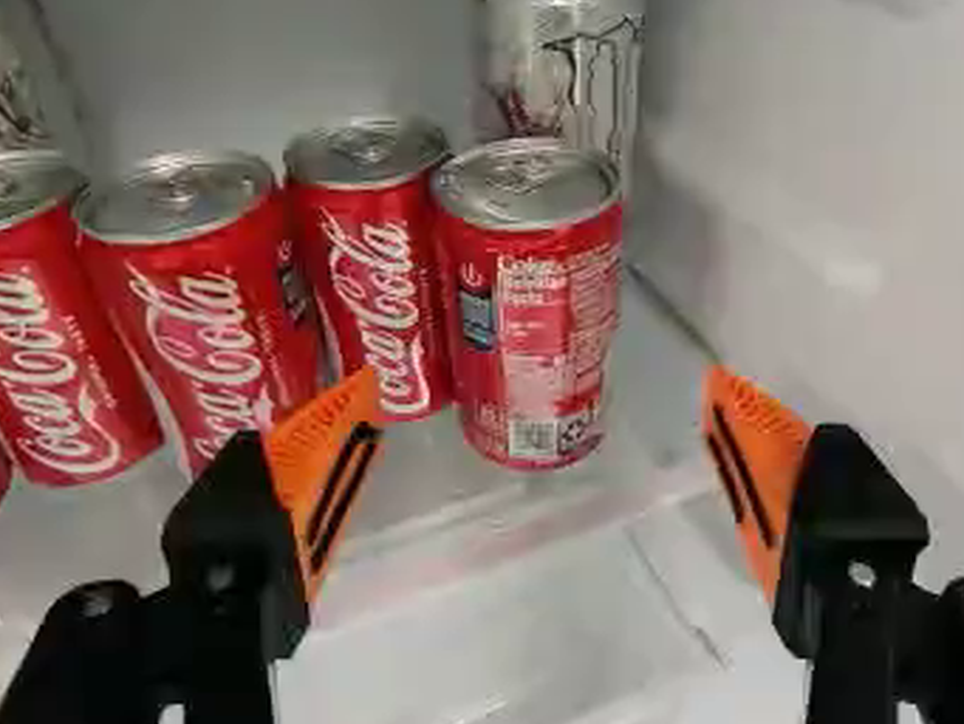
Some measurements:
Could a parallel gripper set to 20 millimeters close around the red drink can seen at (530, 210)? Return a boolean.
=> false
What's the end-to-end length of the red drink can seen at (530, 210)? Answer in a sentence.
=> A ruler laid along the red drink can seen at (530, 210) would read about 110 millimeters.
